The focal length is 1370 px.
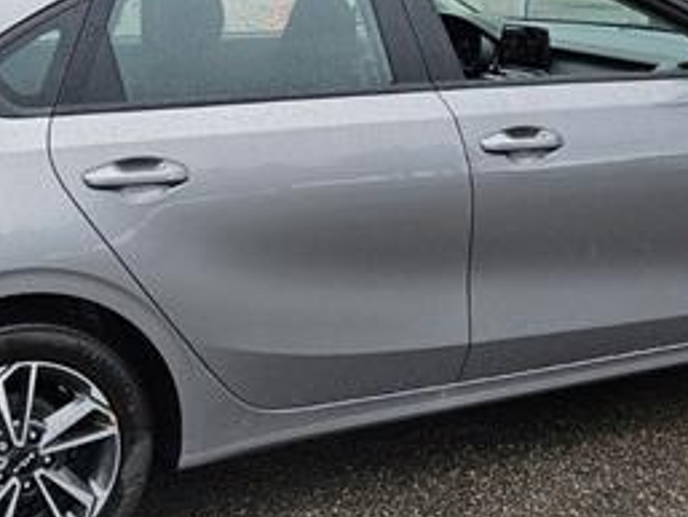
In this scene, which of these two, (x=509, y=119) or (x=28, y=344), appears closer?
(x=28, y=344)

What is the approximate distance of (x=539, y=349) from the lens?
12.1 feet

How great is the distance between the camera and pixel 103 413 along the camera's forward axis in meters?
3.10

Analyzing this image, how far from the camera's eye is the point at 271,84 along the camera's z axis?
130 inches

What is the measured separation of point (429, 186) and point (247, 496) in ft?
3.22

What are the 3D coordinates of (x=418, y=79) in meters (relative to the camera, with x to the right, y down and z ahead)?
(0.19, -0.45, 3.47)

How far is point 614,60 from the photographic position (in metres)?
4.23

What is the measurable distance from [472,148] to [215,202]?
715 mm

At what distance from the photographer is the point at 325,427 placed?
3.43m

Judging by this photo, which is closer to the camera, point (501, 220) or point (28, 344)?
point (28, 344)

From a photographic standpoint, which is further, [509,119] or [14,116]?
[509,119]

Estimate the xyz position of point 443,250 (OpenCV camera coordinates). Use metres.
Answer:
(0.24, -0.02, 3.44)

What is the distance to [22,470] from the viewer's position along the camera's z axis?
9.94 ft

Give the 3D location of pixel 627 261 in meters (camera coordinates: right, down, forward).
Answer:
(0.76, 0.01, 3.76)

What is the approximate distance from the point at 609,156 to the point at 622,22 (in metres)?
0.62

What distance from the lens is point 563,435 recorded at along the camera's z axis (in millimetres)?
4048

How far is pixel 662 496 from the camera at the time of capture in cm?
368

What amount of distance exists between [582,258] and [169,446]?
3.94 feet

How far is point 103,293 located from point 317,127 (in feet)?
2.18

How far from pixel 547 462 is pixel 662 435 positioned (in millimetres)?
410

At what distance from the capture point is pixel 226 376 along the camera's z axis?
323cm
